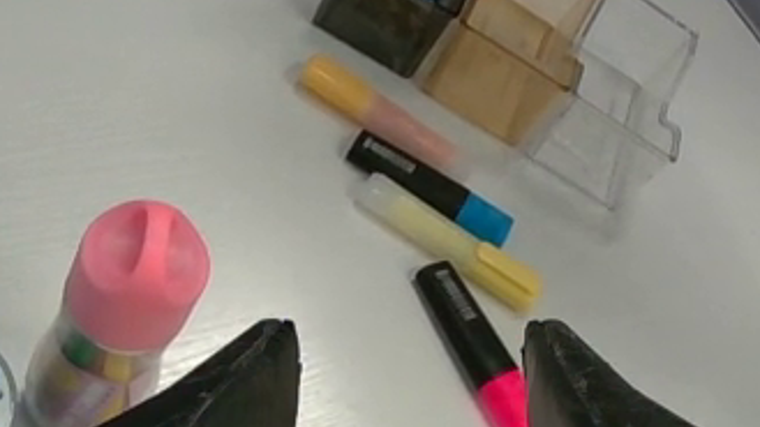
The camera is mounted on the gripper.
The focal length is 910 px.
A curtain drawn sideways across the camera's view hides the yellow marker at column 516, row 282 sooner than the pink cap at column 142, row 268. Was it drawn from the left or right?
Right
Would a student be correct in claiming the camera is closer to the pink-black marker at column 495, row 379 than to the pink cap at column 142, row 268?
No
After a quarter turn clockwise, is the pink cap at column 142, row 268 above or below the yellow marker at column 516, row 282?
Above
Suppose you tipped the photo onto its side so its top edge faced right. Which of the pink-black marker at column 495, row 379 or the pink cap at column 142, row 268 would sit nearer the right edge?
The pink cap
